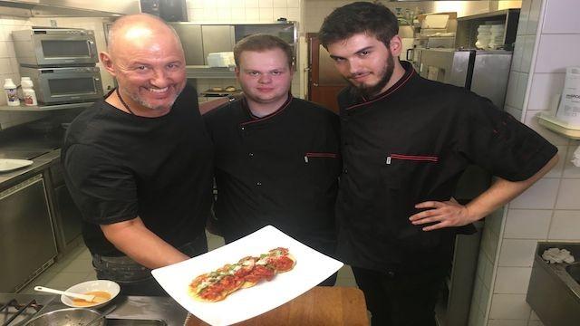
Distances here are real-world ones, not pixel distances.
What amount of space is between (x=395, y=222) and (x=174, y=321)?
81cm

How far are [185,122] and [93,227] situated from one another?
20.1 inches

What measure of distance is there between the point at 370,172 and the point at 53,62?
2.81 metres

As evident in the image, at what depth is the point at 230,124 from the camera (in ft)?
5.16

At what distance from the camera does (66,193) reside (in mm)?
2977

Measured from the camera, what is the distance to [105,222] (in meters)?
1.15

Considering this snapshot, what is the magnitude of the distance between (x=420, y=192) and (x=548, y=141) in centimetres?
49

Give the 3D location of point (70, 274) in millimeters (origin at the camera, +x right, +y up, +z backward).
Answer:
(-1616, -823, -2863)

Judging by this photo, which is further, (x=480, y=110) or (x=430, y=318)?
(x=430, y=318)

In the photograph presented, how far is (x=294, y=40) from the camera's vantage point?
462 centimetres

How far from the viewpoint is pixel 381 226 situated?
1.43 m

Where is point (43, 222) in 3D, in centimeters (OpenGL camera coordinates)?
(-175, -42, -278)

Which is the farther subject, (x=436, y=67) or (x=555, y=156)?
(x=436, y=67)

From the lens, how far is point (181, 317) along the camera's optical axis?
1062mm

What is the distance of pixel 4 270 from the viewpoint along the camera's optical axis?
2439mm

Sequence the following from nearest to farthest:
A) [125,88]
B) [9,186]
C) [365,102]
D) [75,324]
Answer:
1. [75,324]
2. [125,88]
3. [365,102]
4. [9,186]

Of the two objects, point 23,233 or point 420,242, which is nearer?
point 420,242

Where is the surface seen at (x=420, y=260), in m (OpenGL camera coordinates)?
(0.48, -0.36, -1.45)

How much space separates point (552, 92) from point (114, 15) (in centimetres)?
352

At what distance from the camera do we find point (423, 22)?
187 inches

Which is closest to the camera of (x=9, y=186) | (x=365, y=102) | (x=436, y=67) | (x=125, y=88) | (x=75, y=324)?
(x=75, y=324)

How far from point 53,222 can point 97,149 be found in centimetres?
213

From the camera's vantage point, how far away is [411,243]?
1.42 m
